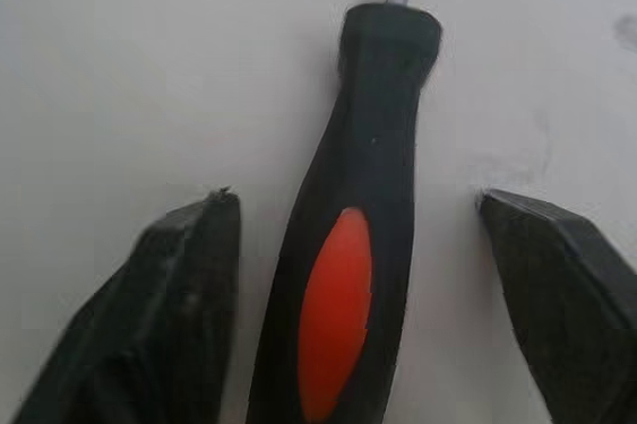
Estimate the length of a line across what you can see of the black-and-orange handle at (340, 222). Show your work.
Actual span ≈ 2.3 cm
Edges: (292, 214), (412, 236)
Apparent span = √((412 - 292)² + (236 - 214)²) = 122 px
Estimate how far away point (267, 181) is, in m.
0.104
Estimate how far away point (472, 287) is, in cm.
9.5
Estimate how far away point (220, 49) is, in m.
0.115
